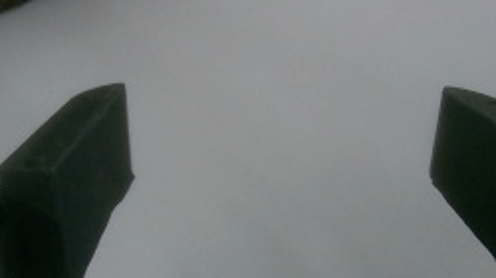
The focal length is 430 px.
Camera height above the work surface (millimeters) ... 191
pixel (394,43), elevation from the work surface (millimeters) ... 0
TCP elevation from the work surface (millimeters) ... 110
